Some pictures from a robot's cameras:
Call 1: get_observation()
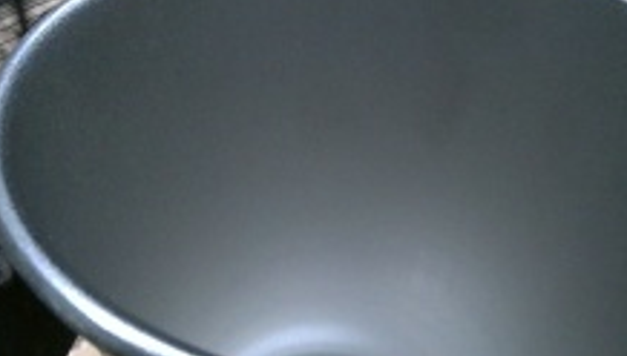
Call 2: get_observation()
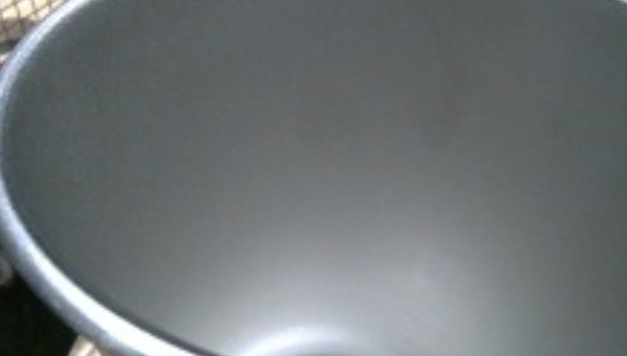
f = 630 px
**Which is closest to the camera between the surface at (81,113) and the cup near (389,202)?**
the surface at (81,113)

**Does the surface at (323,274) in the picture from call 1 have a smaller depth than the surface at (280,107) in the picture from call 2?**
nope

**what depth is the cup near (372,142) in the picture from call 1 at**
around 11.1cm

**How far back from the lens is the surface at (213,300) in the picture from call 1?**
around 12.3cm

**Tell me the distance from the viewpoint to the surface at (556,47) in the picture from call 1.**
around 8.5cm

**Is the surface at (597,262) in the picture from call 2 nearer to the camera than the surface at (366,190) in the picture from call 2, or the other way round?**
the surface at (597,262) in the picture from call 2

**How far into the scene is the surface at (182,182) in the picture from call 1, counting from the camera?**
around 10.0cm

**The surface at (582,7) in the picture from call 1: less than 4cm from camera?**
nope

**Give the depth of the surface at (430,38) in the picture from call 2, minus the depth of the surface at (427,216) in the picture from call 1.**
-2.0cm

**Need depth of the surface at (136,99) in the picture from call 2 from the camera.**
around 8.6cm

